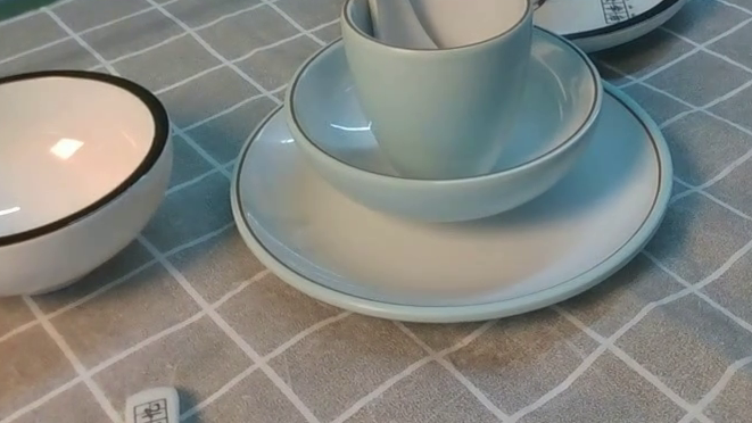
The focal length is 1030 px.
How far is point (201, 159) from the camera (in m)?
0.466
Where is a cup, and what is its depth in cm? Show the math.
Position in the image: (441, 93)
Edges: (354, 83), (529, 60)
Span in the image = sqrt((529 - 354)**2 + (83 - 60)**2) = 177 px
True span ~ 6.7 cm
Depth = focal length * true span / span in the image = 1030 * 6.7 / 177 = 39.0 cm
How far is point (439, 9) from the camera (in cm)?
42.3
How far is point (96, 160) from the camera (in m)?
0.415
